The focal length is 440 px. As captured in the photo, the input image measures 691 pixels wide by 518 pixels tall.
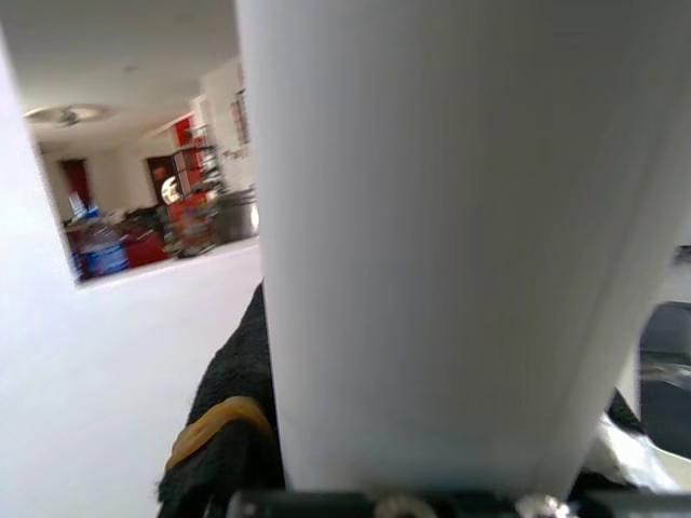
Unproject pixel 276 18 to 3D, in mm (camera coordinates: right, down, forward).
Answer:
(-8, -27, 48)

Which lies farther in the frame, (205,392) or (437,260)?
(205,392)

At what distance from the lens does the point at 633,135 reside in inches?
1.82

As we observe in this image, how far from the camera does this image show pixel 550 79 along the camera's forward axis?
0.04 meters

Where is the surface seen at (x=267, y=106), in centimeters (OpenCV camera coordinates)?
(-1.0, -1.8, 5.3)

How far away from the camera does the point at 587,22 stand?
0.137ft

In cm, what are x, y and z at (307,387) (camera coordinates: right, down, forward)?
(-0.6, 1.9, 6.4)

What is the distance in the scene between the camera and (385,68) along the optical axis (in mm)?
43

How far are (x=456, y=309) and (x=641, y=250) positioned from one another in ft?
0.08

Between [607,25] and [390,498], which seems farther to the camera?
[390,498]

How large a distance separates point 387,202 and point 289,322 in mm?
25

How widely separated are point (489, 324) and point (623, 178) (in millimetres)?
22

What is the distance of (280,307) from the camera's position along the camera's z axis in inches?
2.51

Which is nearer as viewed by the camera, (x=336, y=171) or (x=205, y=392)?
(x=336, y=171)

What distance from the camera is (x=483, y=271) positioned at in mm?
50

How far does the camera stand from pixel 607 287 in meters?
0.05

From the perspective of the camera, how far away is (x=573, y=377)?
0.195 feet

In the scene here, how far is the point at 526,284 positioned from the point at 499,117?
2.0cm

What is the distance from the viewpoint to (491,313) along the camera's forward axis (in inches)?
2.06
